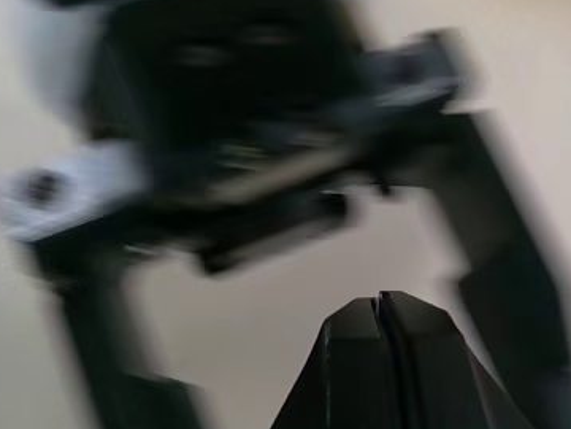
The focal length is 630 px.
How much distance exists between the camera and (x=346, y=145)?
0.112 metres

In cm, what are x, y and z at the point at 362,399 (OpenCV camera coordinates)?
(0.8, 2.0, 6.6)

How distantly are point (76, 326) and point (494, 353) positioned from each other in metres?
0.077

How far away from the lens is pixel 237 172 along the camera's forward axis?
0.104 m

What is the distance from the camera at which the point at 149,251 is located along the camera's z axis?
121 millimetres

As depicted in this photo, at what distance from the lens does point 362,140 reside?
11.3 centimetres

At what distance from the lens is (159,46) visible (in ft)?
0.351

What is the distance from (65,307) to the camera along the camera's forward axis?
115 millimetres

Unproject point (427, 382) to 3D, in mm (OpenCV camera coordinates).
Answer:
(15, 18, 66)

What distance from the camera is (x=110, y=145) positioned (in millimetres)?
111

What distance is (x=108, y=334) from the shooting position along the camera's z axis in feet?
0.366

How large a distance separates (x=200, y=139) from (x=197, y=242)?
28 millimetres

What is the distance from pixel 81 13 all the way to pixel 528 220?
3.44 inches

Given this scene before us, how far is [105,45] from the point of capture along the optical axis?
108mm

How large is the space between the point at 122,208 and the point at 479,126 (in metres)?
0.069

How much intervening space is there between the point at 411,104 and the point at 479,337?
4.8cm

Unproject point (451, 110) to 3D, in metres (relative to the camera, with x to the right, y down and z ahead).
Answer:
(0.032, -0.020, 0.120)

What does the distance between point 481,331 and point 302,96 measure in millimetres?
57
